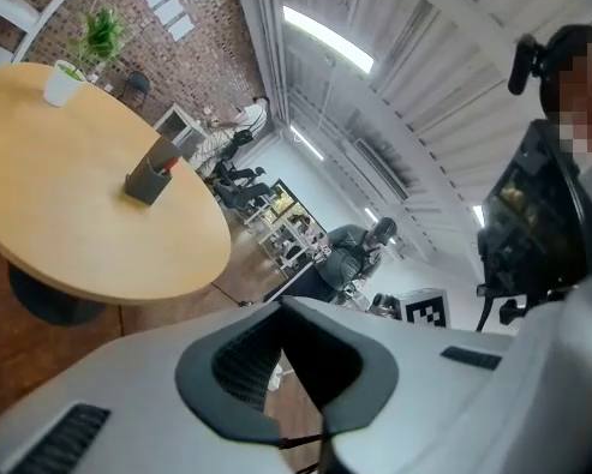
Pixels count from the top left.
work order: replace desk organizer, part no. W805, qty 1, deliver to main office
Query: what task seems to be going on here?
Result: not clear, maybe handling things on a table with a gripper
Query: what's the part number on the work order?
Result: W805
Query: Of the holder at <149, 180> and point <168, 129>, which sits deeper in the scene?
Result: Point <168, 129>.
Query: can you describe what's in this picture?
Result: a tilted wide-angle view from a gripper shows a round wooden table with a potted plant and a dark holder on it, in a workshop-like room with a brick wall, desks and people in the background.
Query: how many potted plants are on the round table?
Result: just one
